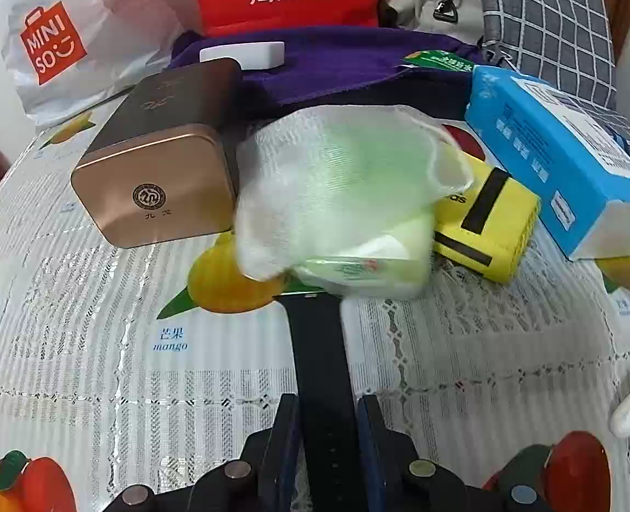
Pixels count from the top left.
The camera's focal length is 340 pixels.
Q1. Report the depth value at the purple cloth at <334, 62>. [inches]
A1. That's 13.4 inches.

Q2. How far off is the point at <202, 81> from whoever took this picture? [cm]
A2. 17.4 centimetres.

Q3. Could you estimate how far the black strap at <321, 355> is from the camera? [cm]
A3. Maybe 13.1 centimetres.

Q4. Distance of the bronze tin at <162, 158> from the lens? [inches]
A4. It's about 5.5 inches away.

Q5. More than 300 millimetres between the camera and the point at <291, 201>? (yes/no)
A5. No.

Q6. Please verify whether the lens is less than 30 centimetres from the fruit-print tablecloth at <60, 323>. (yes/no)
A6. Yes.

